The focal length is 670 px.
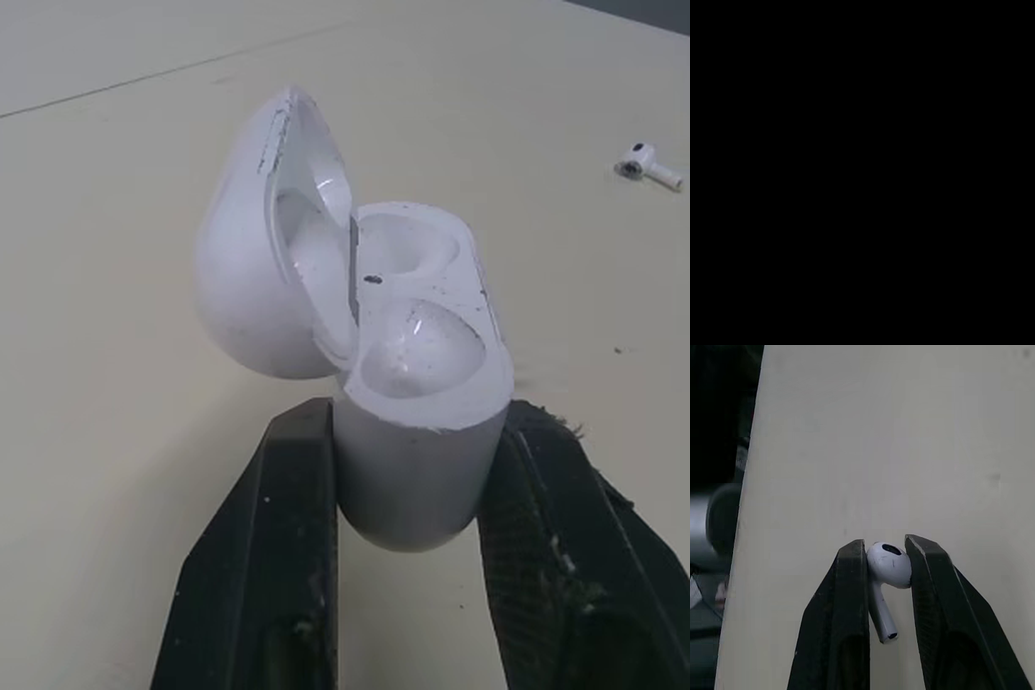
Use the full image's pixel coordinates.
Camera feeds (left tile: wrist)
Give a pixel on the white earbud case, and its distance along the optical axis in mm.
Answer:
(402,416), 71 mm

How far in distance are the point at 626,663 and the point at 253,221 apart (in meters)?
0.058

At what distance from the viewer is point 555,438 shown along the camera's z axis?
0.249ft

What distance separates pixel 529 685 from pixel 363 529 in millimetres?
26

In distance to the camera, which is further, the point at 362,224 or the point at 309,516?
the point at 362,224

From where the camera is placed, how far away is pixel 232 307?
7.5cm

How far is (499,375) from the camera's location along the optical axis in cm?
7.5

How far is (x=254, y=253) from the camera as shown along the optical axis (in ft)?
0.241

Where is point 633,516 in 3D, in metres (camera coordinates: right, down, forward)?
(0.029, 0.017, 0.066)

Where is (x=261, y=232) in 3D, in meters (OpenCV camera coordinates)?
(-0.009, -0.012, 0.073)

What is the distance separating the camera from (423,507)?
78 mm

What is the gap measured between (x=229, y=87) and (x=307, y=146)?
0.769 ft

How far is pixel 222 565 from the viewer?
6.4 cm

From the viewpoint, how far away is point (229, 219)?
75 millimetres

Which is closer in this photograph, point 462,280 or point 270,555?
point 270,555

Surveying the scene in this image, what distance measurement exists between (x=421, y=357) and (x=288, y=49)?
0.329 meters

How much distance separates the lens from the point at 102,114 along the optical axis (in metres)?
0.265
